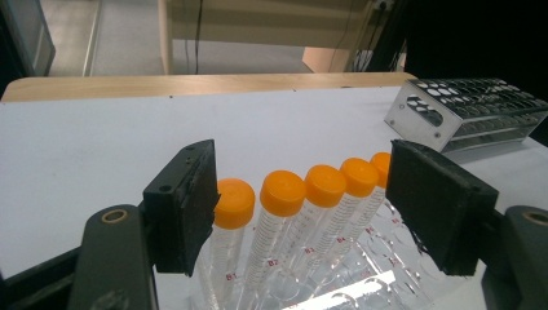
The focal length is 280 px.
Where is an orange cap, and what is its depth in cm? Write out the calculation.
Position in the image: (282, 190)
Edges: (275, 214), (290, 172)
Span in the image = √((290 - 275)² + (214 - 172)²) = 45 px
Actual span ≈ 2.2 cm
Distance from the camera = focal length · actual span / span in the image = 280 · 2.2 / 45 = 13.7 cm
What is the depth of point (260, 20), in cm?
152.0
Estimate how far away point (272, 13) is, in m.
1.514
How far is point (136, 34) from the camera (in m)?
2.232
